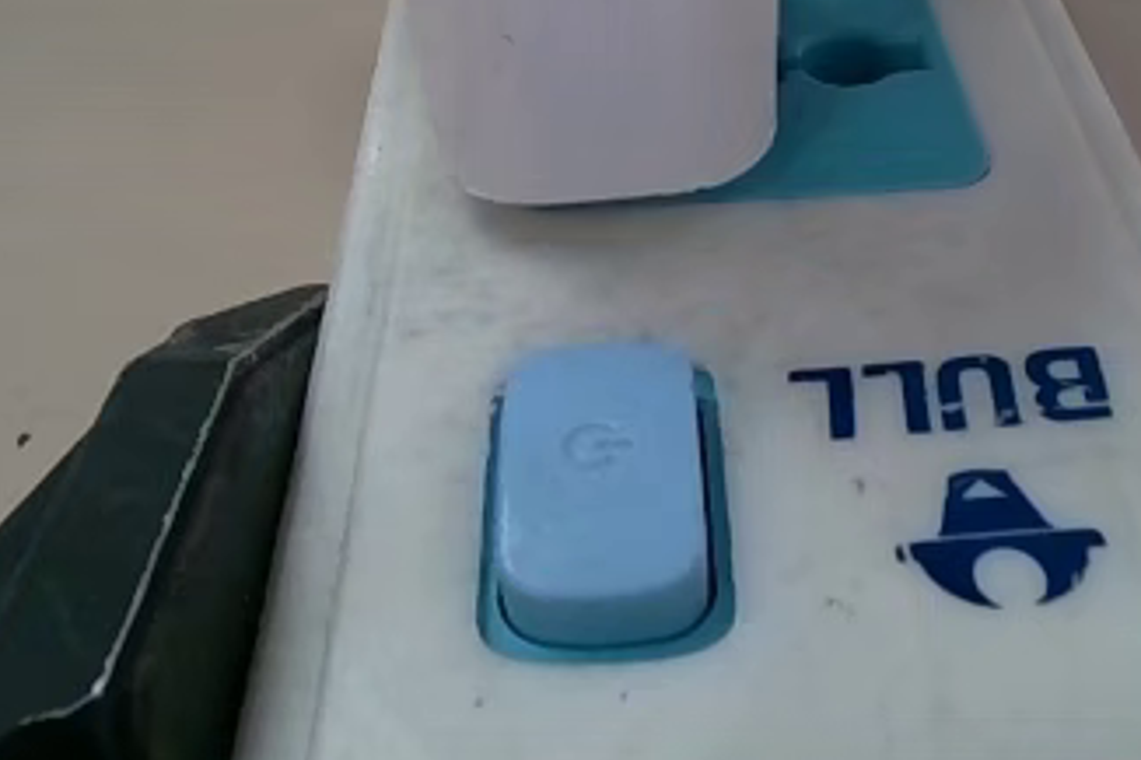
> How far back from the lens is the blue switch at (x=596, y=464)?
7.3 centimetres
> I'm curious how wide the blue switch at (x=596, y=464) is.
1.1 centimetres
